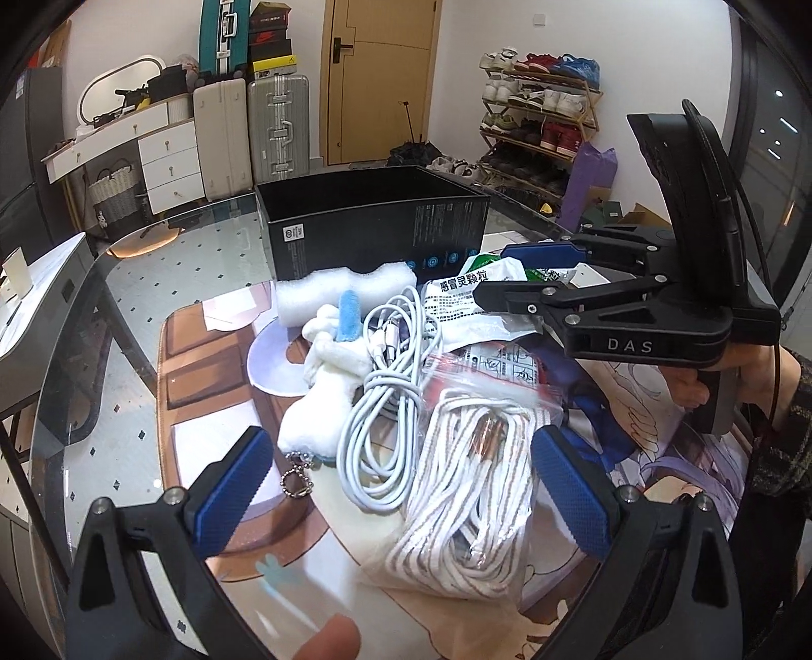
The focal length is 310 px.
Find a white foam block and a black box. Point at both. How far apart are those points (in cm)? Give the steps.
White foam block: pixel (300, 299), depth ≈ 18.0 cm
Black box: pixel (359, 221), depth ≈ 19.1 cm
Difference in the image plane ≈ 6.2 cm
Depth difference = 19.1 - 18.0 = 1.1 cm
Straight-line distance = √(difference in the image plane² + depth difference²) = √(6.2² + 1.1²) = 6.3 cm
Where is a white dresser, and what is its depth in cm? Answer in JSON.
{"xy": [170, 161], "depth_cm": 111.3}
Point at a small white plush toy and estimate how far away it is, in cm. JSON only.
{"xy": [336, 363], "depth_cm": 15.4}
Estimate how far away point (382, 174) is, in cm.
29.1
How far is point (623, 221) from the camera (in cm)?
102.4
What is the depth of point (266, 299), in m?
0.23
